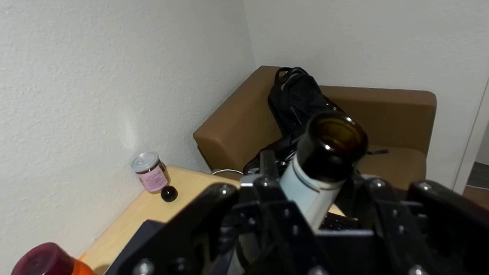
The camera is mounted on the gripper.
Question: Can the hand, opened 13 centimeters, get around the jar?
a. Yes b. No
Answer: a

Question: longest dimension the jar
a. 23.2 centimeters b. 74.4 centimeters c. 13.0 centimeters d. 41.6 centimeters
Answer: c

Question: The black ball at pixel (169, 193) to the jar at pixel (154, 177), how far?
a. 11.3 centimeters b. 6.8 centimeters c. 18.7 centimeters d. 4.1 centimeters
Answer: b

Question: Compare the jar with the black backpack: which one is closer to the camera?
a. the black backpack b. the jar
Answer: b

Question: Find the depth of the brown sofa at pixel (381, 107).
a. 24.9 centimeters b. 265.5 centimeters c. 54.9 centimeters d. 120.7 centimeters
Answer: d

